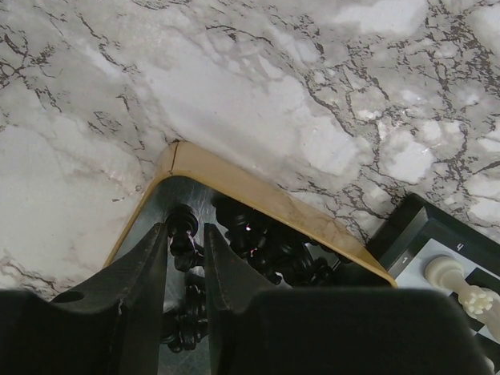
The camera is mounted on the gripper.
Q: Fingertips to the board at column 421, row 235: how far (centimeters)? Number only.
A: 11.9
